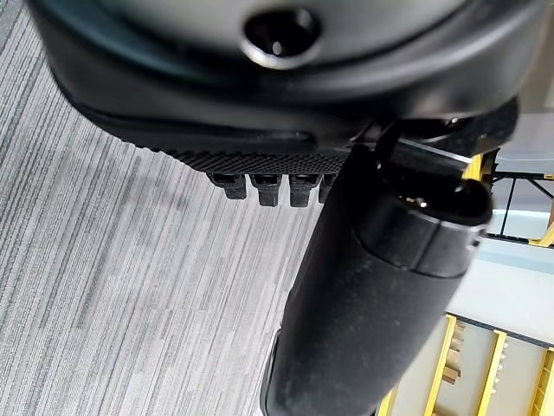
Operator: camera to the surface at <414, 225> distance pls
Measure in inches.
Robot: 2.7 inches
Operator: how far away is the surface at <76, 280> from the camera in this shot
Measure in inches.
Robot: 22.8 inches
Operator: Looking at this photo, would you say the surface at <241, 275> is nearer to the camera than the surface at <309, 295>?
Robot: No
Operator: From where the camera is, is the surface at <418, 237> the more distant one compared to the surface at <40, 244>?
Robot: No
Operator: Measure the straight-line distance from the surface at <117, 306> to the surface at <76, 280>. Measure in inches.
Robot: 4.8 inches
Operator: How far does the surface at <117, 306> lie from the point of view of this shot? Measure in inches.
Robot: 26.0 inches
Operator: Estimate, in the real 3D scene, the distance from the surface at <309, 295> to the surface at <241, 275>. Measure in inches.
Robot: 36.8 inches
